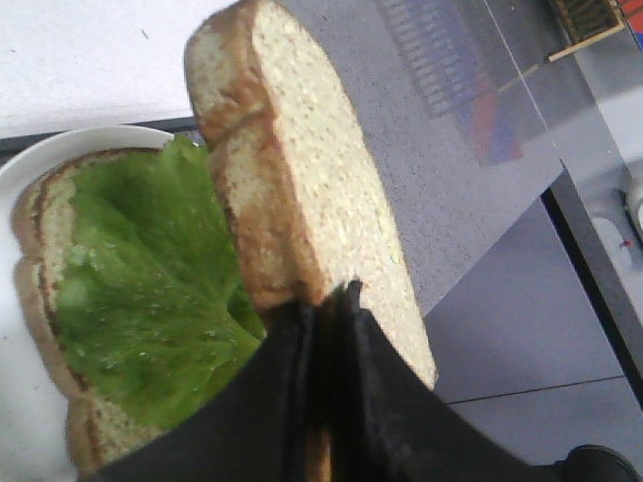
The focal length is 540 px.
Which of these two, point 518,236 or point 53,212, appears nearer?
point 53,212

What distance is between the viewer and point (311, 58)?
0.144 m

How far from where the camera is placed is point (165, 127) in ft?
0.992

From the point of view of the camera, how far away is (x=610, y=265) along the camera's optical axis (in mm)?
934

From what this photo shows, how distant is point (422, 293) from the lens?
1.478 feet

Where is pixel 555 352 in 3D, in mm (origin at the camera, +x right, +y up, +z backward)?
(440, -210, -1021)

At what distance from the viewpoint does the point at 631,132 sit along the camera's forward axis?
137.5 cm

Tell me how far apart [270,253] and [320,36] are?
404mm

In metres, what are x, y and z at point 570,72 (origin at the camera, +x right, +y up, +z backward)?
(0.606, 0.411, -1.299)

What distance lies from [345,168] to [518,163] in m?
0.669

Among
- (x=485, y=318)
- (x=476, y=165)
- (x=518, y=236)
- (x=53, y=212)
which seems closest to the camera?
(x=53, y=212)

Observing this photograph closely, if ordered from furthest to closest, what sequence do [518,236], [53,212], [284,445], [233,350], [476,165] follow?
[518,236]
[476,165]
[233,350]
[53,212]
[284,445]

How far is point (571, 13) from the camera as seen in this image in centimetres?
124.4

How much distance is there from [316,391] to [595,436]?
1.097 m

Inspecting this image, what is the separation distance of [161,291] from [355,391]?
160 millimetres

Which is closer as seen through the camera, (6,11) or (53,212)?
(53,212)

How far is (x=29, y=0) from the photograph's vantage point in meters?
0.268

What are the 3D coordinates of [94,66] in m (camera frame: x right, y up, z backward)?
(-0.118, 0.091, -0.282)

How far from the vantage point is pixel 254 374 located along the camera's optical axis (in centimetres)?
8.9

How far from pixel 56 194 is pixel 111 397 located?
0.280 feet

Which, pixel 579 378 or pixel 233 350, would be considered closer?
pixel 233 350

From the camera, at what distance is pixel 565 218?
0.955m

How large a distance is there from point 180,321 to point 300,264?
5.24 inches
